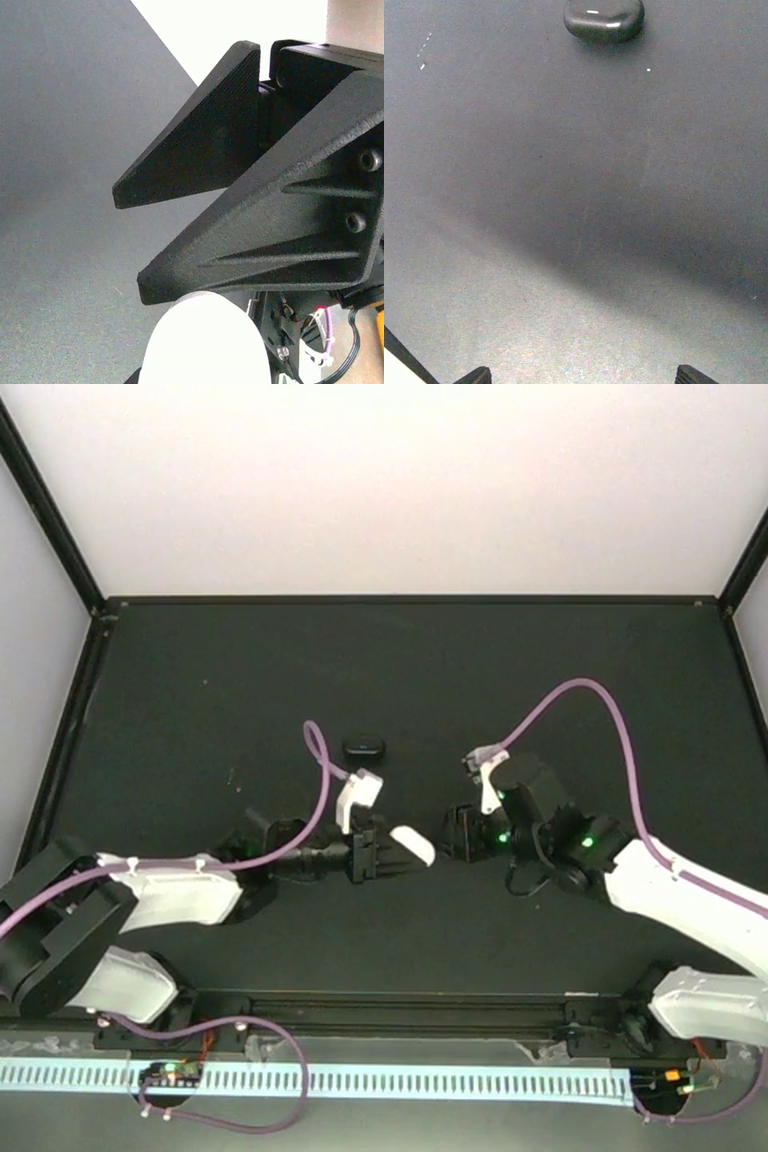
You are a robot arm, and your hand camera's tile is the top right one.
The camera sees the dark pebble-shaped case at (602, 18) at a depth of 25.5 centimeters.
The camera is separated from the spot at (676, 287) by 20.3 centimeters.
The depth of the spot at (509, 363) is 23.1 centimeters.
The distance from the camera to the spot at (682, 142) comes out to 22.7 centimeters.
Looking through the camera, the spot at (667, 43) is about 25.2 centimeters away.
The camera sees the spot at (709, 217) at a depth of 20.7 centimeters.
The camera is separated from the spot at (395, 333) by 27.6 centimeters.
